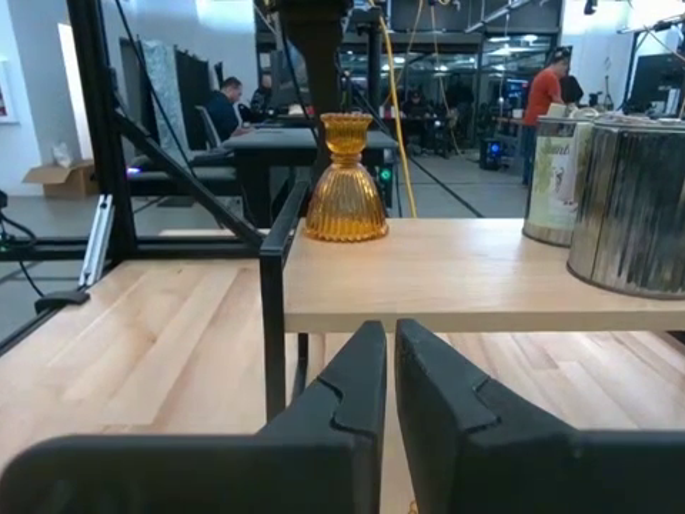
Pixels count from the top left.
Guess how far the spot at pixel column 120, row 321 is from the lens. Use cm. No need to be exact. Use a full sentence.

The spot at pixel column 120, row 321 sits 55 cm from the camera.

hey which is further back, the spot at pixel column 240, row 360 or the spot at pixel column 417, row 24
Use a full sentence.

Of the pair the spot at pixel column 240, row 360 and the spot at pixel column 417, row 24, the one farther out is the spot at pixel column 417, row 24.

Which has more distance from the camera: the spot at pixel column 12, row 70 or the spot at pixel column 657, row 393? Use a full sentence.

Measured from the camera, the farther of the spot at pixel column 657, row 393 and the spot at pixel column 12, row 70 is the spot at pixel column 12, row 70.

